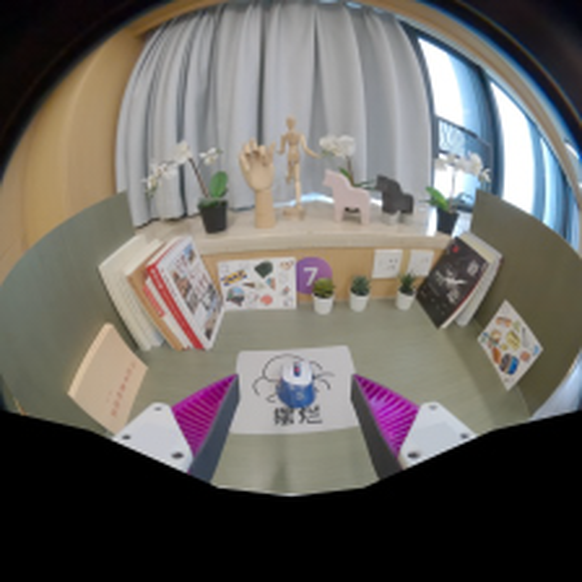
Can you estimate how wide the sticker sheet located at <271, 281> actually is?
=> 135 mm
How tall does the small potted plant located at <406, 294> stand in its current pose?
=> 102 mm
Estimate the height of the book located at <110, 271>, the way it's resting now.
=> 253 mm
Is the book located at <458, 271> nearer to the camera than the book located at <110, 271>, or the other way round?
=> the book located at <110, 271>
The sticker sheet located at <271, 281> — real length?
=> 212 mm
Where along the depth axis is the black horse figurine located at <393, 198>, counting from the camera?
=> 575 mm
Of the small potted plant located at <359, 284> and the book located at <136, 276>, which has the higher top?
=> the book
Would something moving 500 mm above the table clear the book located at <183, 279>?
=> yes
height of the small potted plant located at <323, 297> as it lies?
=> 93 mm
